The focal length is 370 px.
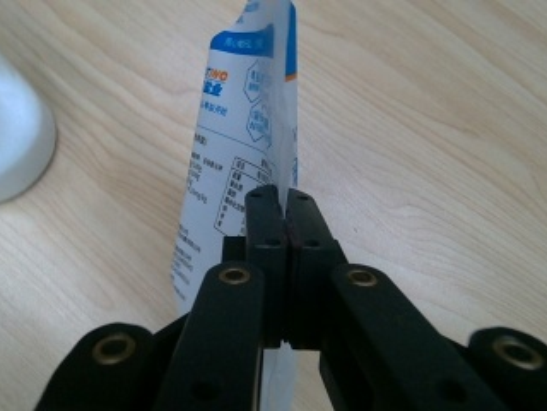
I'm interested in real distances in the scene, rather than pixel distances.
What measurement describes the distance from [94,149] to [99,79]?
0.151 ft

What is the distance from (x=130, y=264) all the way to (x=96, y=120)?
9.0 cm

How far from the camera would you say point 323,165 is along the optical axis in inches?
9.28

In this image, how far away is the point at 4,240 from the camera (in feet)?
0.64

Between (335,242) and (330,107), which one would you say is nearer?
(335,242)

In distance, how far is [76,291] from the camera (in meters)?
0.20

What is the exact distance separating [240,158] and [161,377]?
3.43 inches

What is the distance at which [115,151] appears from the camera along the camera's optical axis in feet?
0.71

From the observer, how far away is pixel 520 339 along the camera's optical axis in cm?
6.2

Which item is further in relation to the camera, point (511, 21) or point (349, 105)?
point (511, 21)

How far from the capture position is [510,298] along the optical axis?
23.8 centimetres

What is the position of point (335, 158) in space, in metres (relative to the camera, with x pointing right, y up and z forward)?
(0.039, 0.030, 0.238)

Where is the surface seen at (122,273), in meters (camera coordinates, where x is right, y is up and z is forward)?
(-0.085, -0.038, 0.203)

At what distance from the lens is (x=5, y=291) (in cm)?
19.1

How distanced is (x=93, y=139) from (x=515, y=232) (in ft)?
0.89

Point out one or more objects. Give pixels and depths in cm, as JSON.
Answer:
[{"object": "pouch", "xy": [243, 146], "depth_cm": 13.2}]

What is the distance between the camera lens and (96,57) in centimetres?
22.5

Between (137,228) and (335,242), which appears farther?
(137,228)
